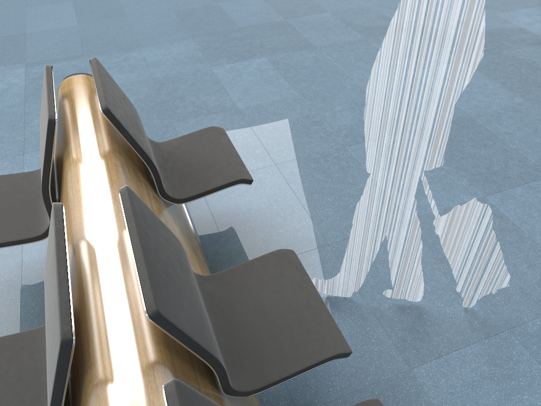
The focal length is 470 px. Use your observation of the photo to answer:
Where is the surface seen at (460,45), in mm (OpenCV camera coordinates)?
(543, -448, 1336)

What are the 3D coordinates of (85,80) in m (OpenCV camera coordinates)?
(-0.84, -0.56, 2.13)

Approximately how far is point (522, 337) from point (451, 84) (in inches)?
47.3

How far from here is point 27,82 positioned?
12.6 feet

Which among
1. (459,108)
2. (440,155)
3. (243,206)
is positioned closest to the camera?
(440,155)

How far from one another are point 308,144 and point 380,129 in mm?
1540

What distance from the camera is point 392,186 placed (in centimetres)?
170

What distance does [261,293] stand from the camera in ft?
5.55

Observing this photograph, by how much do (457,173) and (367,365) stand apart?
1439 millimetres

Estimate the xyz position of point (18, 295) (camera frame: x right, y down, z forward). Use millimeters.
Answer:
(-1188, 434, 2206)

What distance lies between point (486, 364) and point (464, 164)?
54.0 inches

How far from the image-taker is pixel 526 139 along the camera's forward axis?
10.1 feet

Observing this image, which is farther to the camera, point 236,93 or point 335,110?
point 236,93

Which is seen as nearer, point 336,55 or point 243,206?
point 243,206

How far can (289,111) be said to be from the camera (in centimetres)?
339

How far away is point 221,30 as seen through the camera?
14.9 ft

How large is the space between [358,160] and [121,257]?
6.33 feet

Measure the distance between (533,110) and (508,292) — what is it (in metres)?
1.77

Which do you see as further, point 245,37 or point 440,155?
point 245,37

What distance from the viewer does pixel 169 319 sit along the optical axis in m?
1.08

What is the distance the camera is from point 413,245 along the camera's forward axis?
1.88 m

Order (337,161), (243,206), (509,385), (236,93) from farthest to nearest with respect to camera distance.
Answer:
1. (236,93)
2. (337,161)
3. (243,206)
4. (509,385)

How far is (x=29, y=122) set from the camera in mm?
3359
